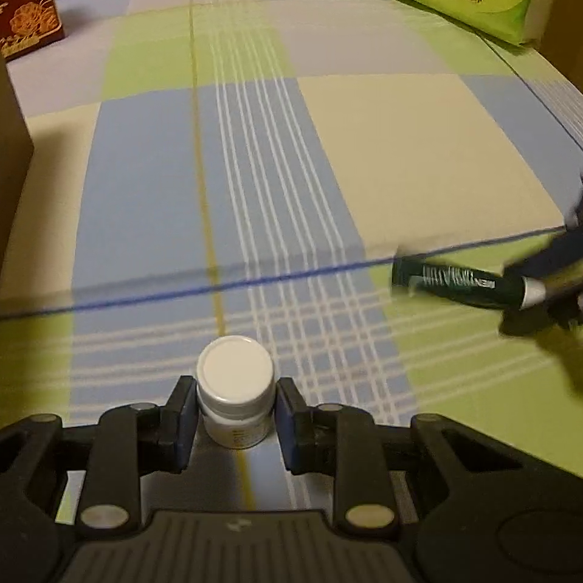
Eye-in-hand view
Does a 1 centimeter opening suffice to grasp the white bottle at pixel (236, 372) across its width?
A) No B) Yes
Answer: A)
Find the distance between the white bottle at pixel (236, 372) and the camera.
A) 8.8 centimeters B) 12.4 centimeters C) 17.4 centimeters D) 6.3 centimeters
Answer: B)
